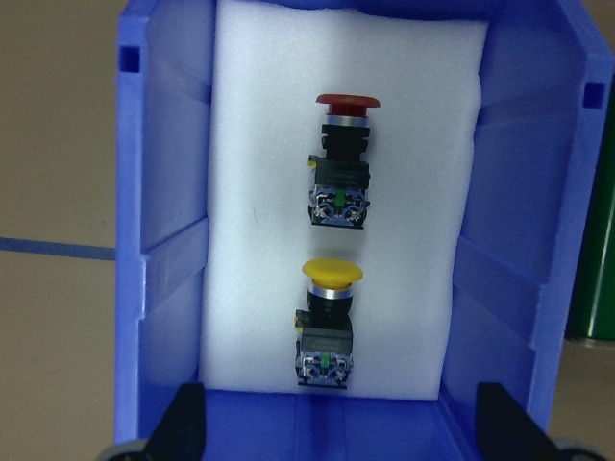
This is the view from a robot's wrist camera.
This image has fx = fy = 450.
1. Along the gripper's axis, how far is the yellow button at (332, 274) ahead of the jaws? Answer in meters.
0.123
